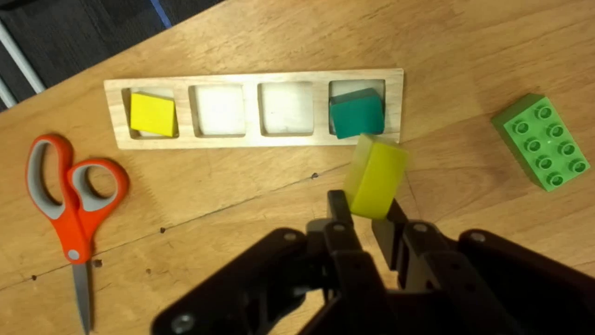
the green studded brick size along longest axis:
6.7 cm.
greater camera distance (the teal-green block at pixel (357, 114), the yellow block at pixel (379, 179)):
The teal-green block.
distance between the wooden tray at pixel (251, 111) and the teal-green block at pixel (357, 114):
7.8 cm.
